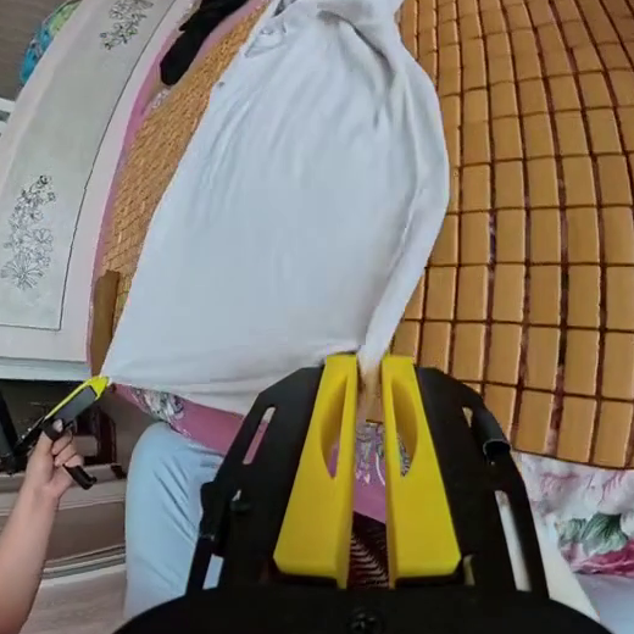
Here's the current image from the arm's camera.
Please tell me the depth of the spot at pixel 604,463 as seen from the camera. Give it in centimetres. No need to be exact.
about 14 centimetres
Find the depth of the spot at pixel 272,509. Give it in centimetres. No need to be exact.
about 6 centimetres
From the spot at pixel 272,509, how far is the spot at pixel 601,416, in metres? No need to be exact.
about 0.19 metres
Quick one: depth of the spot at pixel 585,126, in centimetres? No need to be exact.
about 17 centimetres
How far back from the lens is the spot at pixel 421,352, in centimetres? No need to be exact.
about 23 centimetres
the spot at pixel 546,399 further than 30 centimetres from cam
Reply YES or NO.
NO
